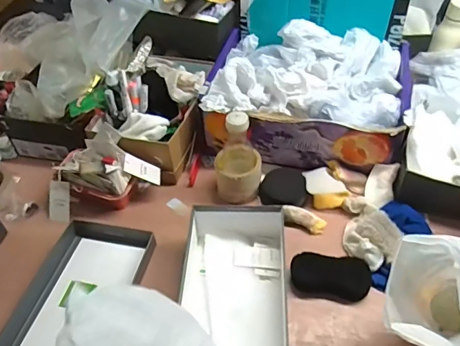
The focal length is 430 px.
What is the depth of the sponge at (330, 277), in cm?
70.9
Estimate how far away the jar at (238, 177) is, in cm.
83.7
